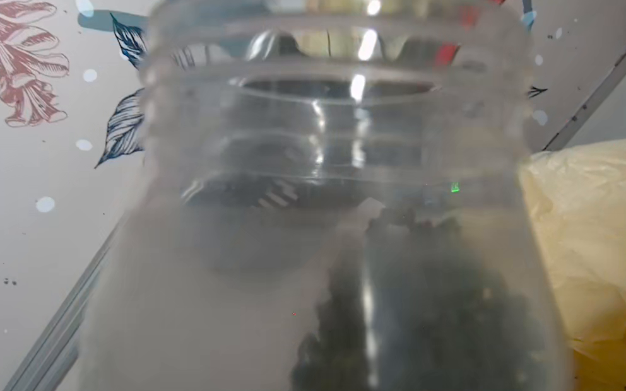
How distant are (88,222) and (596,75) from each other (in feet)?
2.26

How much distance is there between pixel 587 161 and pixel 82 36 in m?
0.40

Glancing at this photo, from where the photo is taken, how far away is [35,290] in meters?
0.44

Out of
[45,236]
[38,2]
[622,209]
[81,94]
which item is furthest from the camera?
[45,236]

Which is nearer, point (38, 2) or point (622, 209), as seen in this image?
point (622, 209)

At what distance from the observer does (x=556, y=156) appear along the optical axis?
0.874 ft

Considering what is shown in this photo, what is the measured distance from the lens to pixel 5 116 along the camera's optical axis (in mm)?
375

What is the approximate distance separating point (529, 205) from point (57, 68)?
40.0 centimetres

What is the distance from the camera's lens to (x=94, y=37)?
14.99 inches

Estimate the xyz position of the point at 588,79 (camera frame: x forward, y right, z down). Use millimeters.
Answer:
(623, 388, -152)

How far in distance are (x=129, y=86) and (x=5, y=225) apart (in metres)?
0.18

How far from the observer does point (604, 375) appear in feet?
1.39

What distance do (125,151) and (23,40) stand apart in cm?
12.1

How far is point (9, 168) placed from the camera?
0.39m

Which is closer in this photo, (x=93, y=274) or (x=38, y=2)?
(x=38, y=2)

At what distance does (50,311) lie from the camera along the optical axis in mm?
454

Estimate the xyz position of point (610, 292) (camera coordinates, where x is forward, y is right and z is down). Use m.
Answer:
(0.348, 0.239, 0.074)

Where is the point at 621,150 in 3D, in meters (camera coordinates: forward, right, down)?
(0.247, 0.173, -0.023)

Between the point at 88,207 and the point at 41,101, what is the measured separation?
106 mm

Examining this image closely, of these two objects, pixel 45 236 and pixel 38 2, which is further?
pixel 45 236

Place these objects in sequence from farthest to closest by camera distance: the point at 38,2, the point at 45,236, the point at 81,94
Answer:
the point at 45,236, the point at 81,94, the point at 38,2

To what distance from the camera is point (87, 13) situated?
0.37 metres

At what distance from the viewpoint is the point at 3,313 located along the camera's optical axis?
435 mm
